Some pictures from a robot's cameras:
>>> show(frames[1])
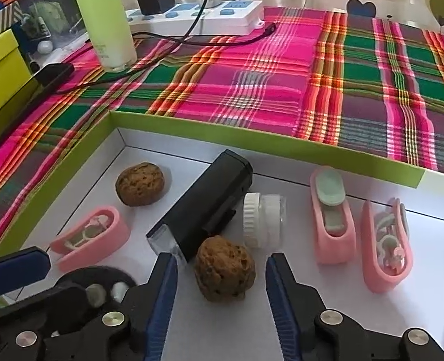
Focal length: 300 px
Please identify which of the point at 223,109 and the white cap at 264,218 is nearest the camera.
the white cap at 264,218

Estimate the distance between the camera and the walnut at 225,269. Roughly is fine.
12 cm

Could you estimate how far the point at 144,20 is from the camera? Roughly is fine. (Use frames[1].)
37 cm

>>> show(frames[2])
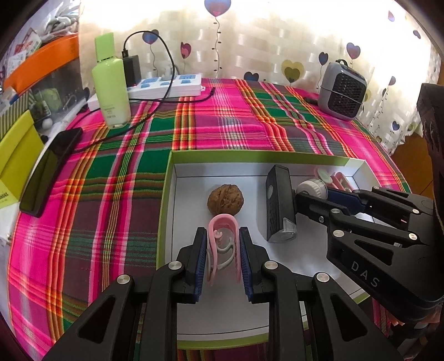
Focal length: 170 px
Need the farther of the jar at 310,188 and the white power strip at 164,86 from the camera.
the white power strip

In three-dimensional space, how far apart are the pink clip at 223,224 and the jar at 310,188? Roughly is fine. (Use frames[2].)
8 cm

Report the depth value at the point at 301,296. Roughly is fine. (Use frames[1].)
9 cm

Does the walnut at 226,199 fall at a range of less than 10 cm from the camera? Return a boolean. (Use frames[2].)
false

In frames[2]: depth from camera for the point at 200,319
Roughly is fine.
10 cm

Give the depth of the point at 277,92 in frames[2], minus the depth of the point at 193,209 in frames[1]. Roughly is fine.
21 cm

